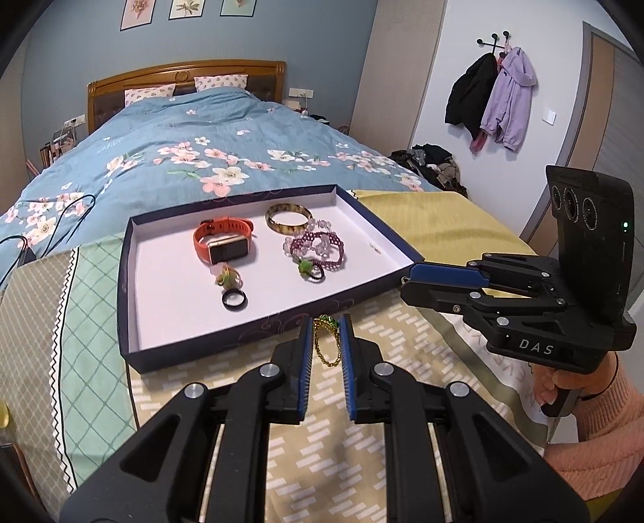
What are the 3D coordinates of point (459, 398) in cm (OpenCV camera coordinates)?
(4.3, 4.4, 6.1)

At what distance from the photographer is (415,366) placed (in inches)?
7.66

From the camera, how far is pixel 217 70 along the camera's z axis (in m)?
1.474

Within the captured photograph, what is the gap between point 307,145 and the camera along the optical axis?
38.07 inches

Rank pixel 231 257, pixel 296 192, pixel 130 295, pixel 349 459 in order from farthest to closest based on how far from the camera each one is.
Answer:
pixel 296 192
pixel 231 257
pixel 130 295
pixel 349 459

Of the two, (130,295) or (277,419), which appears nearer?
(277,419)

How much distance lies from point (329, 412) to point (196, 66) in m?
2.353

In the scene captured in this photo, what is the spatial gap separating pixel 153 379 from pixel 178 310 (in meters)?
0.070

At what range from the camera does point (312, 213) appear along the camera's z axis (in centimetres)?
35.6

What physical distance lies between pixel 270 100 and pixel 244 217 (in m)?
2.109

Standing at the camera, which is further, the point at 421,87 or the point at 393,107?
the point at 393,107

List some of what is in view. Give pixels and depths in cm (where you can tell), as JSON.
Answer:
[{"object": "shallow dark box tray", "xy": [129, 290], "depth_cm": 17.7}, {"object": "blue floral duvet", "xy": [209, 141], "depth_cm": 77.6}, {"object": "black ring", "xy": [234, 300]}, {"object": "tortoiseshell bangle", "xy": [288, 217]}, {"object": "green charm", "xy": [325, 343], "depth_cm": 20.1}, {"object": "orange watch", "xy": [223, 241], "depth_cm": 23.3}]

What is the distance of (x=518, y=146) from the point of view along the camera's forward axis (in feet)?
3.591

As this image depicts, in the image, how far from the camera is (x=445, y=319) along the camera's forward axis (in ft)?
0.790

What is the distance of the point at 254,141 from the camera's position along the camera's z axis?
3.025ft

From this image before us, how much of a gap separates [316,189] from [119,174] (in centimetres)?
56.4

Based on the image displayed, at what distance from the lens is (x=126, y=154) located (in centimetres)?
57.2

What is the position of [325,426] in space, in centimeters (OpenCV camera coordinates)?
(0.0, 11.7, 14.6)
